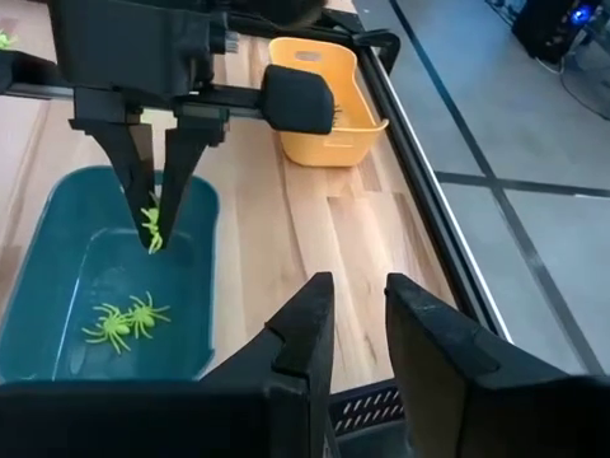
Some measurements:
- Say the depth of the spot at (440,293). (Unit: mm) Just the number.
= 360
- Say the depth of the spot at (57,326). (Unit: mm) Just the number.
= 263
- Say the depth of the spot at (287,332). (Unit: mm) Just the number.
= 73
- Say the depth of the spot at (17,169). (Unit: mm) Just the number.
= 341
